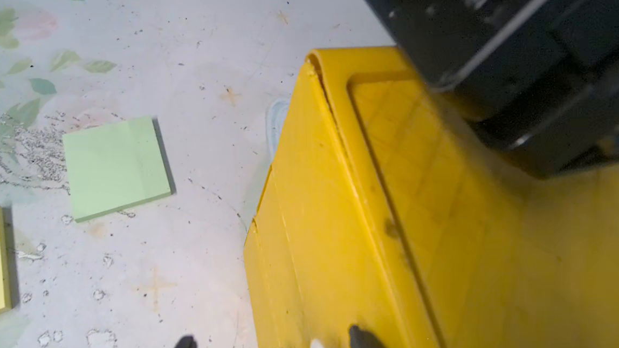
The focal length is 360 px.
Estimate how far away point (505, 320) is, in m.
0.087
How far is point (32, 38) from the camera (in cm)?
37.8
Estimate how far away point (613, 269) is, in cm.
10.2
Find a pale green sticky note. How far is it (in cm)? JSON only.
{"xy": [115, 159], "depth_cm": 32.4}
